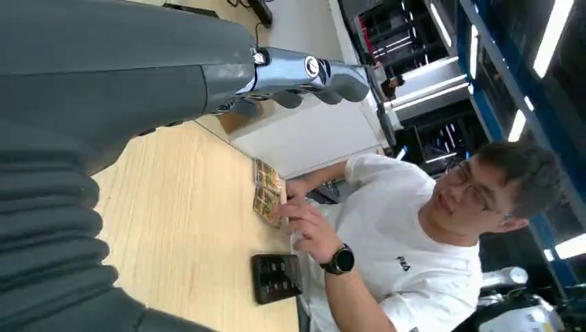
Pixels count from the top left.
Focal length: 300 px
Does the spot at (136, 245) lie beyond 0.4m of the camera? (Y/N)
Answer:
N
What's the range from the camera to the spot at (513, 299)?
Answer:
1.650m
The spot at (144, 198) or the spot at (394, 279): which one is nearer the camera?
Answer:
the spot at (144, 198)
